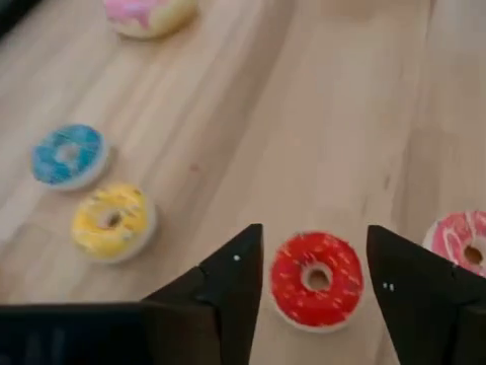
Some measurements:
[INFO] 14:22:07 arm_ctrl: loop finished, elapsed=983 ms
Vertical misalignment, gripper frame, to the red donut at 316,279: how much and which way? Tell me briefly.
You need 0.040m down.
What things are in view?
In view are a red donut, a yellow donut, a blue donut, two pink donuts, a wooden surface and a black gripper.
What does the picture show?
A black gripper is held over a pale wooden surface with several small toy-like donuts in different colours.
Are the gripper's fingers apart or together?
The gripper's fingers are apart.
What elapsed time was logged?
983 ms
